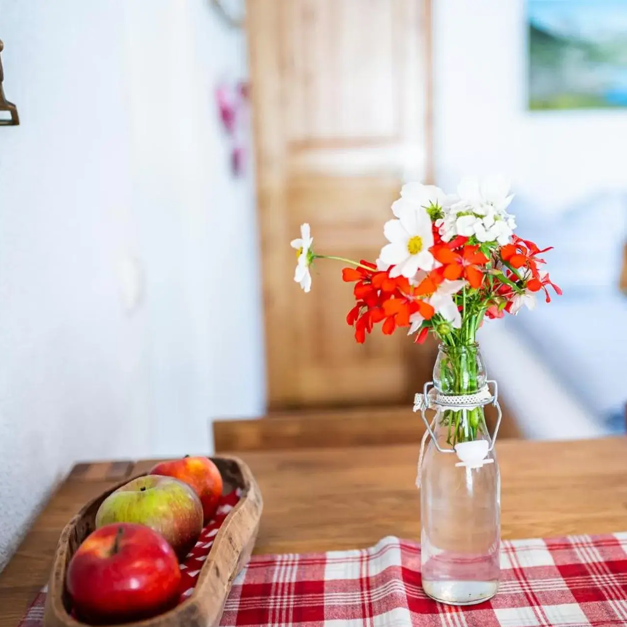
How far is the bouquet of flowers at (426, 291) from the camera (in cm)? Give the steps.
Endpoints: (300, 234), (490, 400)
Real span ≈ 24.3 cm
Span in the image = √((490 - 300)² + (400 - 234)²) = 252 px
Focal length ≈ 880 px
Depth = focal length × real span / span in the image = 880 × 24.3 / 252 = 84.9 cm
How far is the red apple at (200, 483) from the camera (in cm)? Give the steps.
Endpoints: (157, 463), (214, 514)
Real span ≈ 9.0 cm
Span in the image = √((214 - 157)² + (514 - 463)²) = 76 px
Depth = focal length × real span / span in the image = 880 × 9.0 / 76 = 104.2 cm
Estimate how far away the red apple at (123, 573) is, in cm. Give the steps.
Endpoints: (66, 574), (181, 574)
Real span ≈ 9.8 cm
Span in the image = 181 - 66 = 115 px
Depth = focal length × real span / span in the image = 880 × 9.8 / 115 = 75.0 cm
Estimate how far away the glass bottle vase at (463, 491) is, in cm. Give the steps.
Endpoints: (455, 348), (464, 604)
Real span ≈ 26.7 cm
Span in the image = √((464 - 455)² + (604 - 348)²) = 256 px
Depth = focal length × real span / span in the image = 880 × 26.7 / 256 = 91.8 cm
